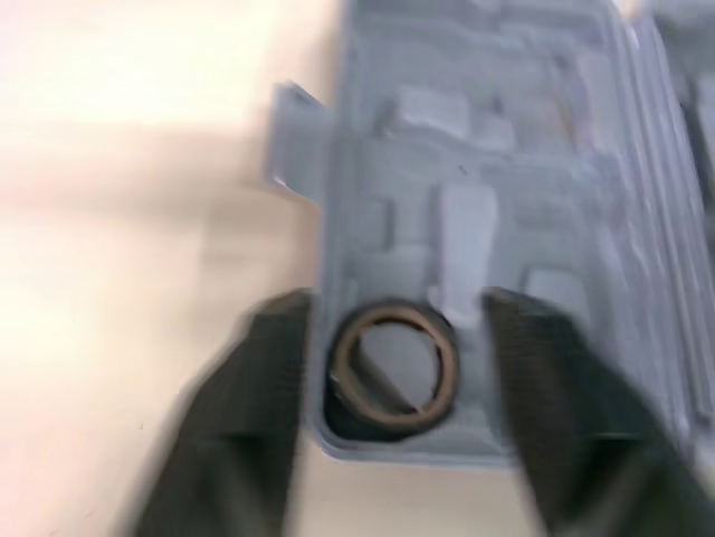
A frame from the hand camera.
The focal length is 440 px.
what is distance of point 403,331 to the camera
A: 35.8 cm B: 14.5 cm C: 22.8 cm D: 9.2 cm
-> B
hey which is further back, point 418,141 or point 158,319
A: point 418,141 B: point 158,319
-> A
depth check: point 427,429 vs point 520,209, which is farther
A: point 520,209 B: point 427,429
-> A
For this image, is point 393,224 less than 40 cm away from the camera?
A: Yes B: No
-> A
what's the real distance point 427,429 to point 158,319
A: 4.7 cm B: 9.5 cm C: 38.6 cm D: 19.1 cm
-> B
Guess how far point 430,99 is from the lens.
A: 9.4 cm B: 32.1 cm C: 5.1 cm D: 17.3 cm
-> D
